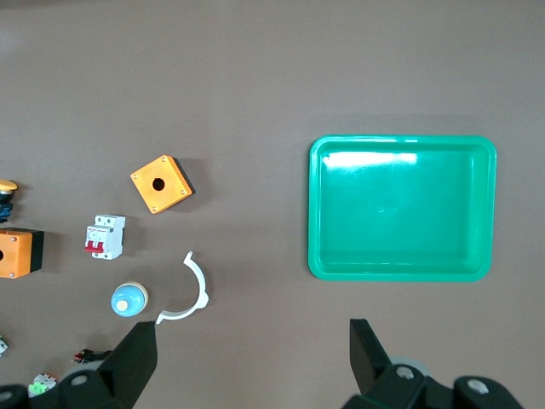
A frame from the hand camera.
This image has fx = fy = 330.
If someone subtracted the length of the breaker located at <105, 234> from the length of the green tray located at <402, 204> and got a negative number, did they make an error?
yes
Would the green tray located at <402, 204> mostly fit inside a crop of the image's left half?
no
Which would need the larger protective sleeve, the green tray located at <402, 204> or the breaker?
the green tray
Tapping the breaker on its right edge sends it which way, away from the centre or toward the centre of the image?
away from the centre
